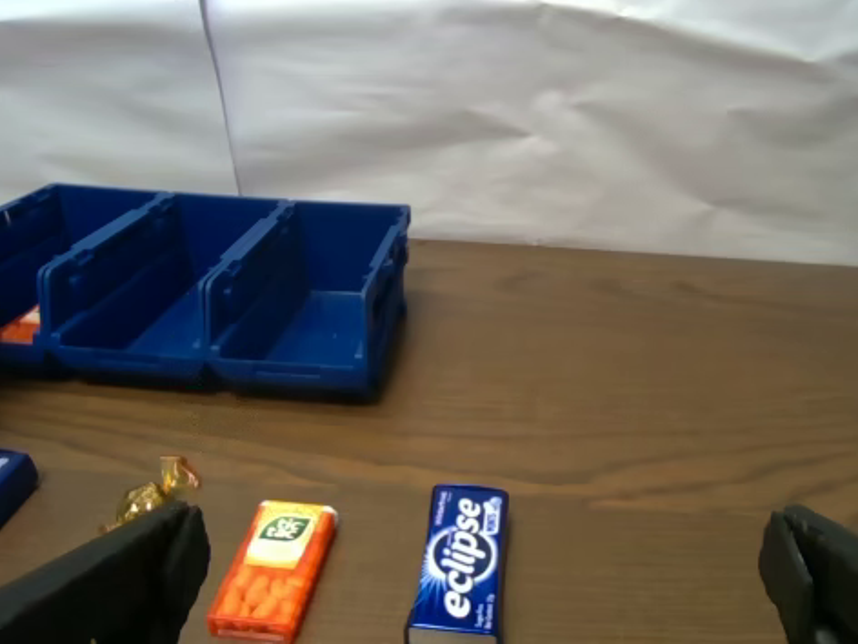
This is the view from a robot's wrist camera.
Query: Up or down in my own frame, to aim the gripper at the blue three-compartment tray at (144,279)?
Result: Down.
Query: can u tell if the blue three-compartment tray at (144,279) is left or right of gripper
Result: Left.
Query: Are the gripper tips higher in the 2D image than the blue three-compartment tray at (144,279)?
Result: No.
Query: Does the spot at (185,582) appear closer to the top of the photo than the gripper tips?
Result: No.
